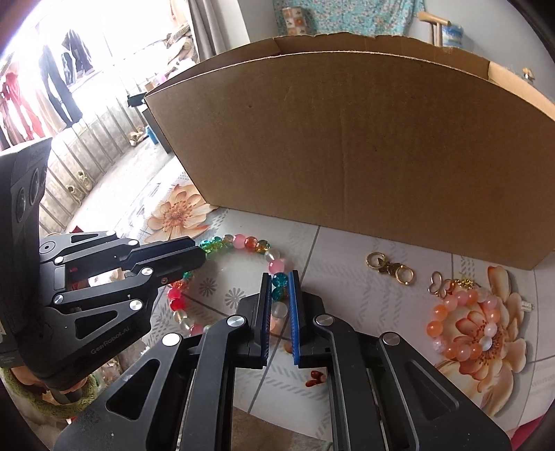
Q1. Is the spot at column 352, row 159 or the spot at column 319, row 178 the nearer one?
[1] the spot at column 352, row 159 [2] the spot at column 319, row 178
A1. [1]

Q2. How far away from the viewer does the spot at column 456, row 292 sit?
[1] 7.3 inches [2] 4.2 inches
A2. [2]

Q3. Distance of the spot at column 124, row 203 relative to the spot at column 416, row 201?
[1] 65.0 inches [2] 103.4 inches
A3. [1]

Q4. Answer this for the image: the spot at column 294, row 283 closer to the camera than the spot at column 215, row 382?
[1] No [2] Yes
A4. [1]

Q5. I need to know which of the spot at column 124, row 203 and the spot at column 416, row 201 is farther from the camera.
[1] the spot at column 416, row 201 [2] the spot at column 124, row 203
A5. [2]

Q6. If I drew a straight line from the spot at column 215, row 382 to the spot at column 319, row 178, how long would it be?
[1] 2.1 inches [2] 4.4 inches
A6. [2]

